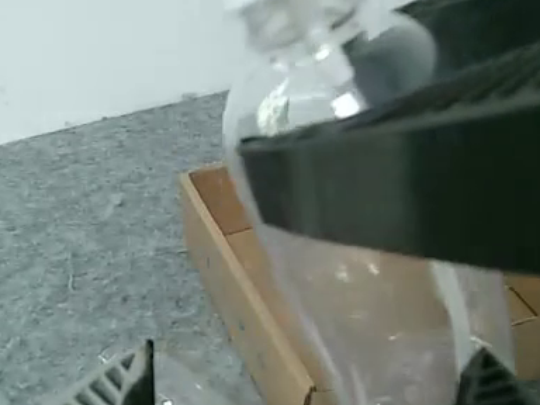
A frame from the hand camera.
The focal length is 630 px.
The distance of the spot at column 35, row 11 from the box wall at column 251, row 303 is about 28 centimetres.
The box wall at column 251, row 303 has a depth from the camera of 24 centimetres.
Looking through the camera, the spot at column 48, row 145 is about 39 centimetres away.
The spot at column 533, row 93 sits 5 centimetres from the camera.
